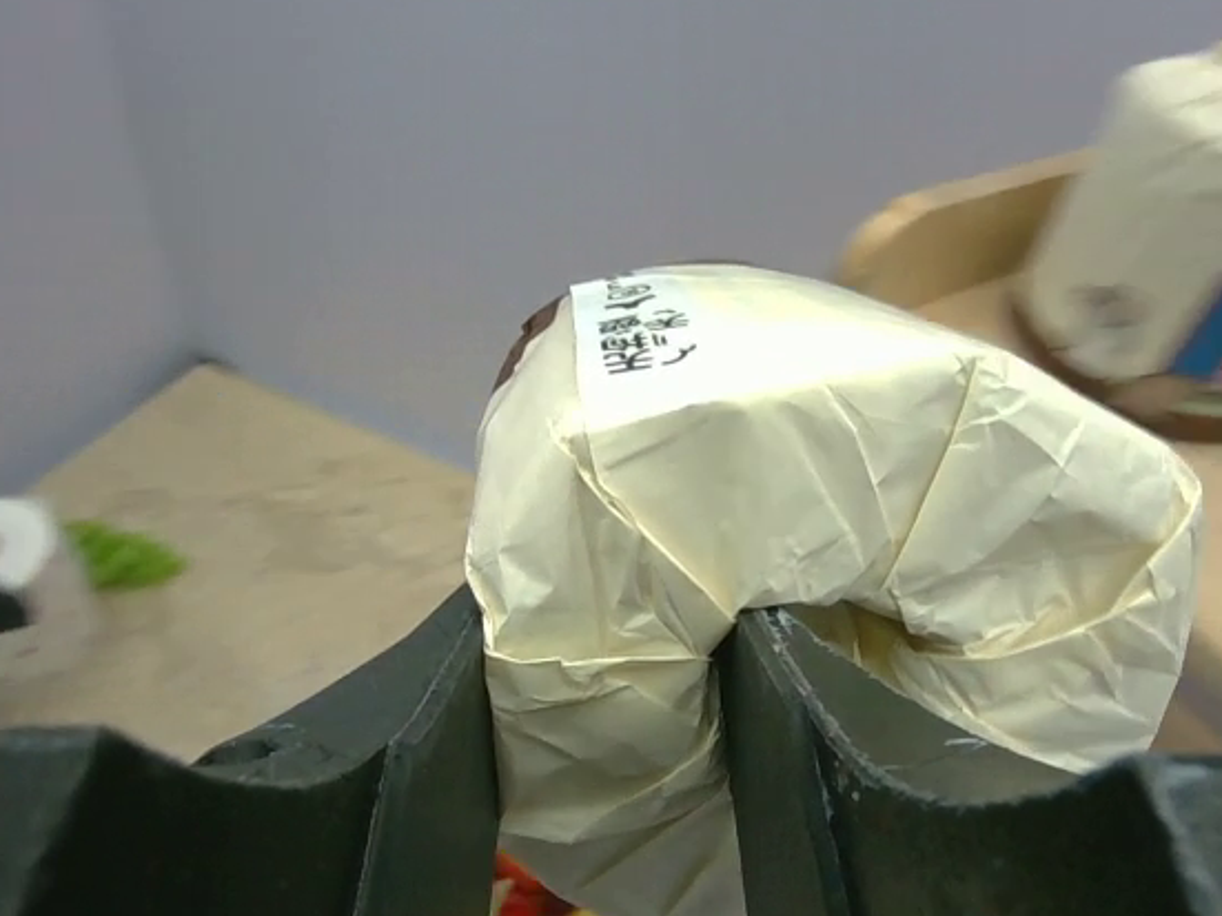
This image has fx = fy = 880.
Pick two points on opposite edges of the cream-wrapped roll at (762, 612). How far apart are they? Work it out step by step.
Real size ≈ 10.9 cm
Opposite edges: (468, 578), (1180, 662)
Size in the image = √((1180 - 468)² + (662 - 578)²) = 717 px
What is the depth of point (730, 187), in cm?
59.5
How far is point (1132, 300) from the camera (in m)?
0.314
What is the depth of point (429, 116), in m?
0.666
